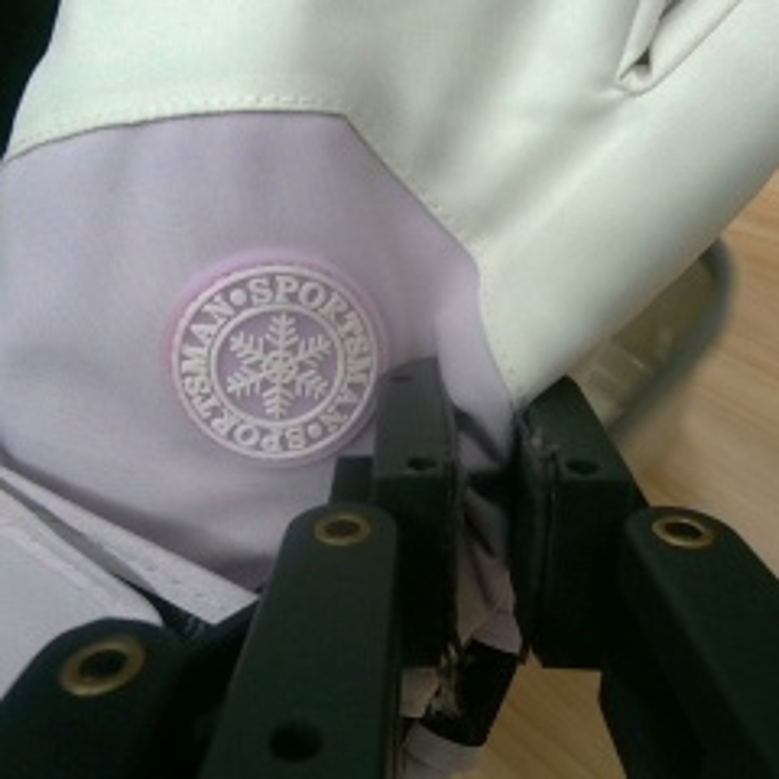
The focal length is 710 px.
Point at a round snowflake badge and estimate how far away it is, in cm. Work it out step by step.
Pixel: (274, 358)
Edge pixels: (170, 360), (381, 360)
Size in pixels = 381 - 170 = 211 px
Real size: about 2.6 cm
Distance = focal length * real size / size in pixels = 710 * 2.6 / 211 = 8.7 cm
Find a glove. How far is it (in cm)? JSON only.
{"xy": [251, 245], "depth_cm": 8.4}
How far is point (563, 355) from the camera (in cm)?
8.7
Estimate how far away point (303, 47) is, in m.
0.081
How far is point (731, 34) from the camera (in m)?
0.079
